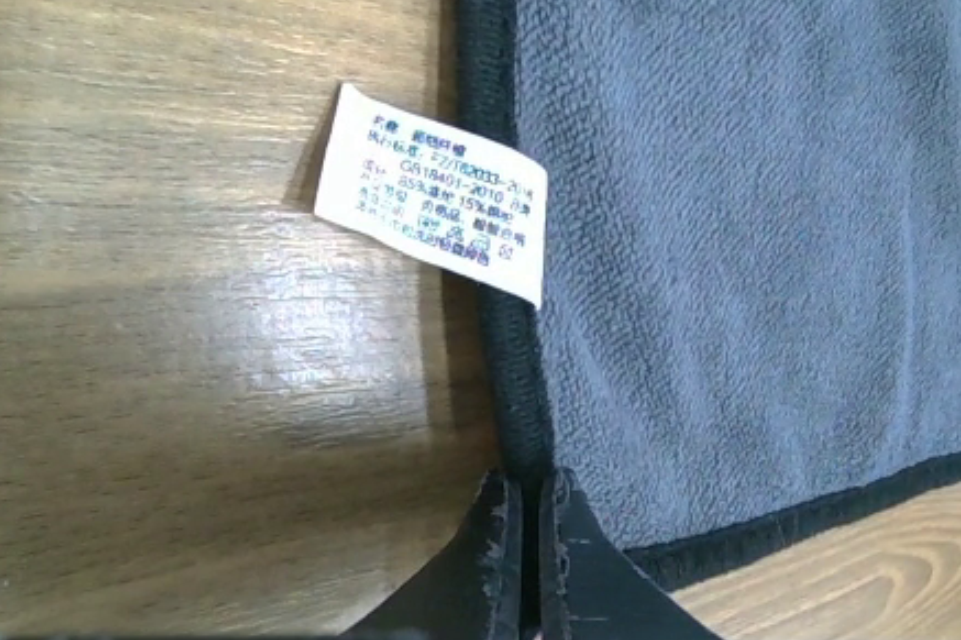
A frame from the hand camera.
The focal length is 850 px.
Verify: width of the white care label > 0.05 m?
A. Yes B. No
B
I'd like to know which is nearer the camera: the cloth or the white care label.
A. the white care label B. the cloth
A
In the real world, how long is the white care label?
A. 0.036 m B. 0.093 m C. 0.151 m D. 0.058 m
A
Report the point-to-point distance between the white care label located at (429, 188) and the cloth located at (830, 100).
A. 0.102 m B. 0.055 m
A
